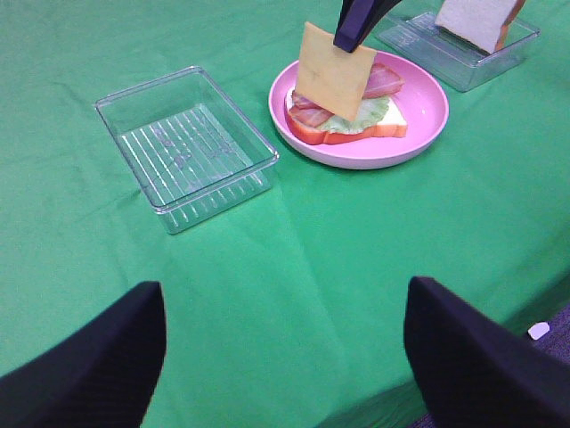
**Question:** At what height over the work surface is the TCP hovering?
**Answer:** 24 cm.

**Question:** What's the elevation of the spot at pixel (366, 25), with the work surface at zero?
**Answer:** 15 cm.

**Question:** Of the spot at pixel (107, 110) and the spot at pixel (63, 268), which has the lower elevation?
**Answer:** The spot at pixel (63, 268).

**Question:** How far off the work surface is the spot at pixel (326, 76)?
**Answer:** 8 cm.

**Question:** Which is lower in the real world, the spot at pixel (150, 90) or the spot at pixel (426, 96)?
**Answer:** The spot at pixel (426, 96).

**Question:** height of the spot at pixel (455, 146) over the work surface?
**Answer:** 0 cm.

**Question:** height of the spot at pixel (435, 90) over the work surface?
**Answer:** 3 cm.

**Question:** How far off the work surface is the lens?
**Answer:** 36 cm.

